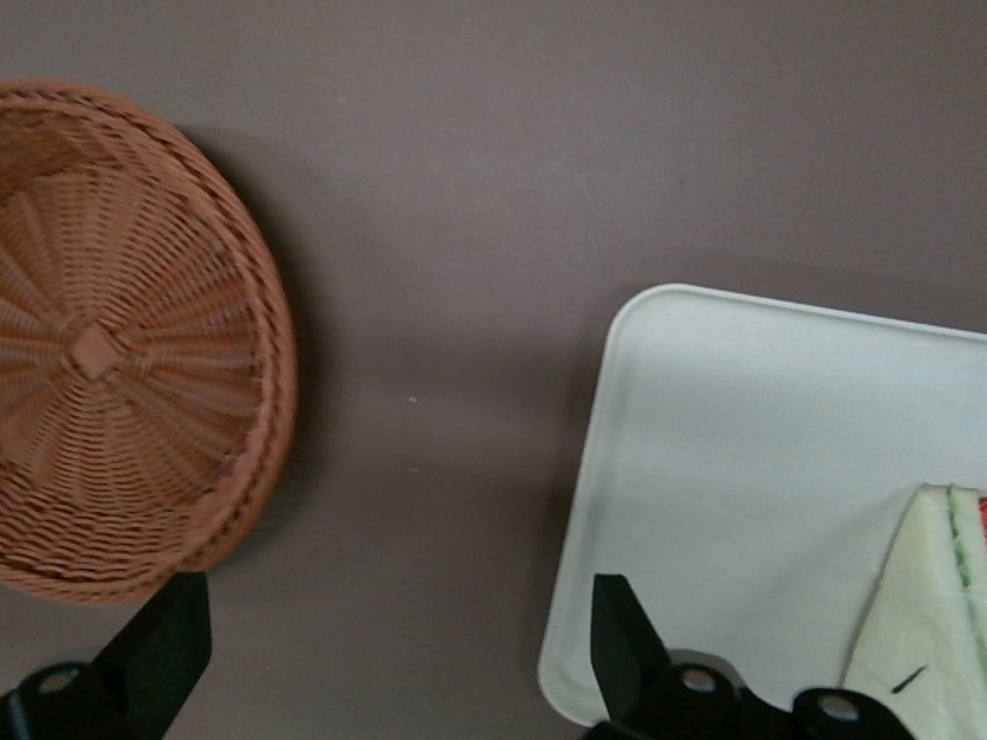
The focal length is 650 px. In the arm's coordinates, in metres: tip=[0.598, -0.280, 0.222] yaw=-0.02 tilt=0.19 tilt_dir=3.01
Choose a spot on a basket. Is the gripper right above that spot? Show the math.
Basket: at (104, 356)
Going straight down, the gripper lands at: (501, 409)
Offset right in the picture: about -0.241 m
Offset up in the picture: about 0.031 m
Picture right, in the arm's axes = (cos(yaw), sin(yaw)) = (cos(-0.02), sin(-0.02)) = (1.000, -0.020)
Picture up, in the arm's axes = (-sin(yaw), cos(yaw)) = (0.020, 1.000)
Move = offset right * picture right + offset up * picture up = -0.241 * (1.000, -0.020) + 0.031 * (0.020, 1.000) = (-0.240, 0.036) m
Goal = tip + move = (0.598, -0.280) + (-0.240, 0.036) = (0.358, -0.244) m
Length of the move = sqrt((-0.240)^2 + 0.036^2) = 0.243 m
Lined up (within 0.02 m)? 0.243 >= 0.02, so no
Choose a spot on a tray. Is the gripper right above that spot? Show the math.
Tray: at (769, 432)
Going straight down, the gripper lands at: (501, 409)
Offset right in the picture: about 0.145 m
Offset up in the picture: about -0.008 m
Picture right, in the arm's axes = (cos(yaw), sin(yaw)) = (cos(-0.02), sin(-0.02)) = (1.000, -0.020)
Picture up, in the arm's axes = (-sin(yaw), cos(yaw)) = (0.020, 1.000)
Move = offset right * picture right + offset up * picture up = 0.145 * (1.000, -0.020) + (-0.008) * (0.020, 1.000) = (0.145, -0.011) m
Goal = tip + move = (0.598, -0.280) + (0.145, -0.011) = (0.743, -0.291) m
Length of the move = sqrt(0.145^2 + (-0.011)^2) = 0.145 m
Lined up (within 0.02 m)? 0.145 >= 0.02, so no
